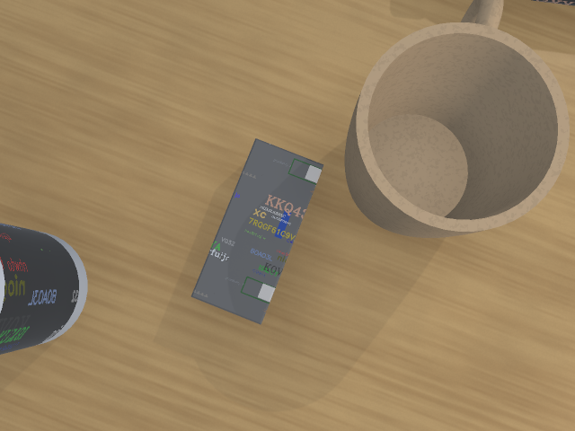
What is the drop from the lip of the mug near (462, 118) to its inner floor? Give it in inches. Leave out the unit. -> 3.9
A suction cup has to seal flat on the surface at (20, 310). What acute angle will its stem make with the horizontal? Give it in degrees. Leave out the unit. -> 0
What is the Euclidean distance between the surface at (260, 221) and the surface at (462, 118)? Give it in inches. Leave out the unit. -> 4.8
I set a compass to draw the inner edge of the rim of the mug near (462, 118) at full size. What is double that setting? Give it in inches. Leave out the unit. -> 3.0
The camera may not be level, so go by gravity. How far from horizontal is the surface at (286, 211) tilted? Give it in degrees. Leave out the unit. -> 0
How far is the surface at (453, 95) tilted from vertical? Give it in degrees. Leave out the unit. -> 5
